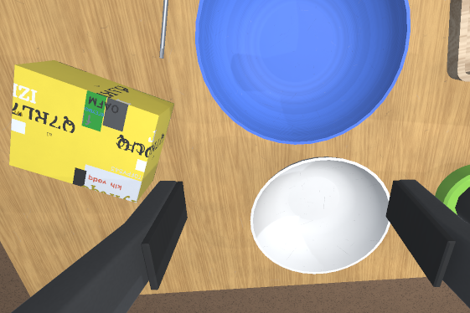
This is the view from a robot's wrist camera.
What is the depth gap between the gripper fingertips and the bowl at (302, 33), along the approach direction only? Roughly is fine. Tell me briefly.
188 mm or so.

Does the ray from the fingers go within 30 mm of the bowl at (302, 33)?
No.

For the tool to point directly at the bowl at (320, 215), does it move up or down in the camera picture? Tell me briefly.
Down, toward the bowl at (320, 215).

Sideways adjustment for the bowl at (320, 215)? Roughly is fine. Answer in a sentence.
I'd say 66 mm right.

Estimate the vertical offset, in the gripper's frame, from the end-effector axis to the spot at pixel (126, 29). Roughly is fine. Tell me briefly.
Roughly 72 mm up.

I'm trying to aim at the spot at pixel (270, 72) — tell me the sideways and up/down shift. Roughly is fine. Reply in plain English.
Needs 3 mm left and 30 mm up to point at the spot at pixel (270, 72).

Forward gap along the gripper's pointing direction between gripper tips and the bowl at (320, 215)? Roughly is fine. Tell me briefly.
186 mm or so.

